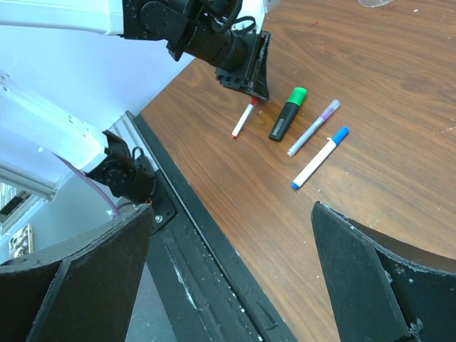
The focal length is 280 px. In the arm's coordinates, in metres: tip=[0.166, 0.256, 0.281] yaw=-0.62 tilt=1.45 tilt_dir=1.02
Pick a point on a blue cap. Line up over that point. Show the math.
Blue cap: pixel (343, 133)
Going straight down, the gripper lands at: (332, 288)
Offset right in the picture ≈ 0.056 m
Offset up in the picture ≈ 0.216 m
Picture right, in the arm's axes = (cos(yaw), sin(yaw)) = (cos(-0.62), sin(-0.62)) = (0.814, -0.581)
Picture up, in the arm's axes = (-sin(yaw), cos(yaw)) = (0.581, 0.814)
Move = offset right × picture right + offset up × picture up = 0.056 × (0.814, -0.581) + 0.216 × (0.581, 0.814) = (0.171, 0.143) m
Goal = tip + move = (0.166, 0.256) + (0.171, 0.143) = (0.337, 0.399) m
Length of the move = √(0.171² + 0.143²) = 0.223 m
Already lined up (within 0.02 m)? 0.223 ≥ 0.02, so no
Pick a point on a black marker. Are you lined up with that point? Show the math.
Black marker: pixel (290, 110)
Going straight down, the gripper lands at: (332, 288)
Offset right in the picture ≈ -0.016 m
Offset up in the picture ≈ 0.287 m
Picture right, in the arm's axes = (cos(yaw), sin(yaw)) = (cos(-0.62), sin(-0.62)) = (0.814, -0.581)
Picture up, in the arm's axes = (-sin(yaw), cos(yaw)) = (0.581, 0.814)
Move = offset right × picture right + offset up × picture up = -0.016 × (0.814, -0.581) + 0.287 × (0.581, 0.814) = (0.154, 0.243) m
Goal = tip + move = (0.166, 0.256) + (0.154, 0.243) = (0.320, 0.499) m
Length of the move = √(0.154² + 0.243²) = 0.288 m
Lined up (within 0.02 m)? 0.288 ≥ 0.02, so no
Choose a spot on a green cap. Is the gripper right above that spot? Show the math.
Green cap: pixel (298, 95)
Going straight down, the gripper lands at: (332, 288)
Offset right in the picture ≈ 0.003 m
Offset up in the picture ≈ 0.311 m
Picture right, in the arm's axes = (cos(yaw), sin(yaw)) = (cos(-0.62), sin(-0.62)) = (0.814, -0.581)
Picture up, in the arm's axes = (-sin(yaw), cos(yaw)) = (0.581, 0.814)
Move = offset right × picture right + offset up × picture up = 0.003 × (0.814, -0.581) + 0.311 × (0.581, 0.814) = (0.183, 0.251) m
Goal = tip + move = (0.166, 0.256) + (0.183, 0.251) = (0.349, 0.507) m
Length of the move = √(0.183² + 0.251²) = 0.311 m
Lined up (within 0.02 m)? 0.311 ≥ 0.02, so no
